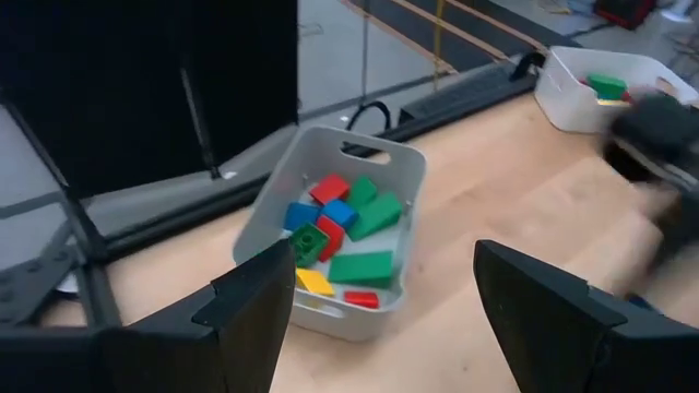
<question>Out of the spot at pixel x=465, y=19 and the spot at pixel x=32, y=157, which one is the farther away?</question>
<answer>the spot at pixel x=465, y=19</answer>
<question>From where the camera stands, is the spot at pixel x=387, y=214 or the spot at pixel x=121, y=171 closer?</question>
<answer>the spot at pixel x=387, y=214</answer>
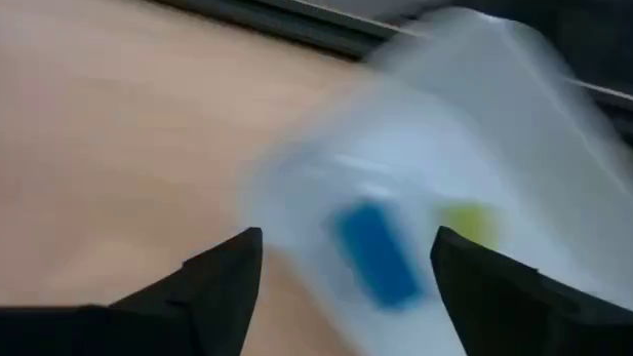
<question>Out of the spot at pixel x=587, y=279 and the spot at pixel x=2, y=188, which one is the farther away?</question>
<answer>the spot at pixel x=2, y=188</answer>
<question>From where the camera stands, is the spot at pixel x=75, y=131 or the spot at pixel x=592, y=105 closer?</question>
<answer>the spot at pixel x=592, y=105</answer>
